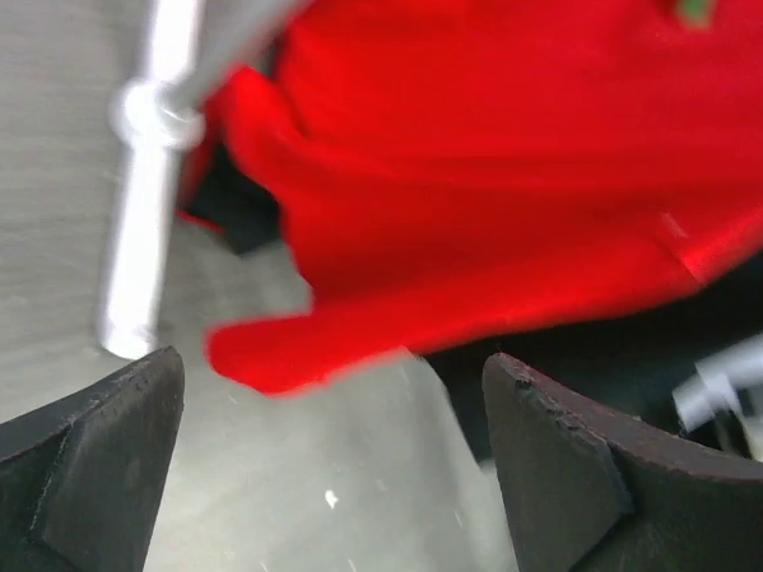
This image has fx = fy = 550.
How distant is the black garment near (x=623, y=359) from the gripper fingertips?
(a) 15.4 in
(b) 7.9 in
b
